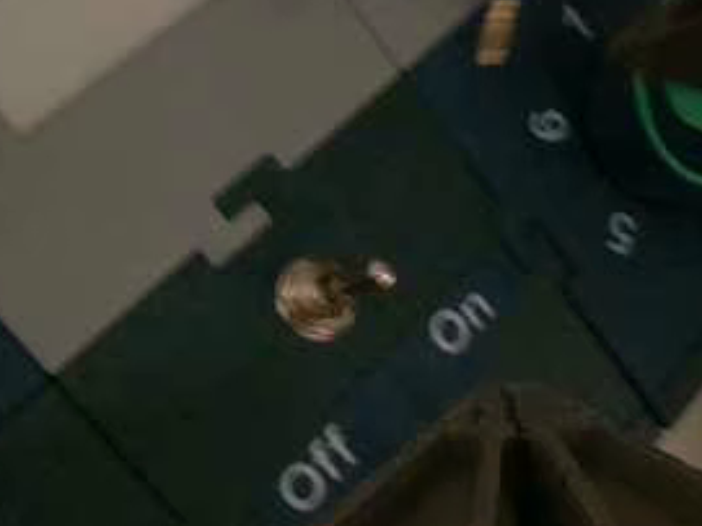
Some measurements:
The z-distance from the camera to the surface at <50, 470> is 20.8 cm.
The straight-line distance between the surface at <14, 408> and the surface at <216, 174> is 5.9 cm.
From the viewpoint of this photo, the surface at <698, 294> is 28.0 cm away.
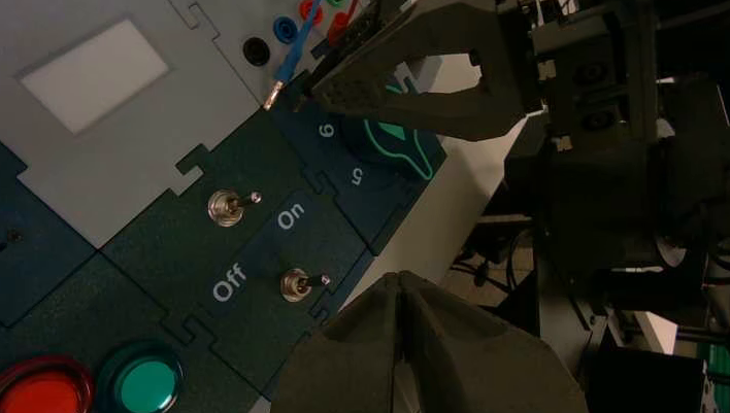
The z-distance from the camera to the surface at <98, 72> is 17.7 cm.
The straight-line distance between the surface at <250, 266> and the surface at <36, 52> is 11.8 cm.
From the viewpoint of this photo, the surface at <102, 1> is 17.9 cm away.
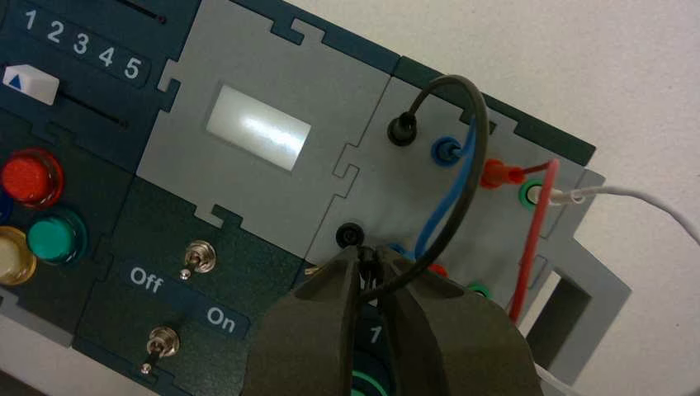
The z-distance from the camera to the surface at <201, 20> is 17.0 cm.
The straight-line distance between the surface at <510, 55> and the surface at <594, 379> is 24.2 cm.
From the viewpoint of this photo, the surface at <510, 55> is 23.9 cm away.
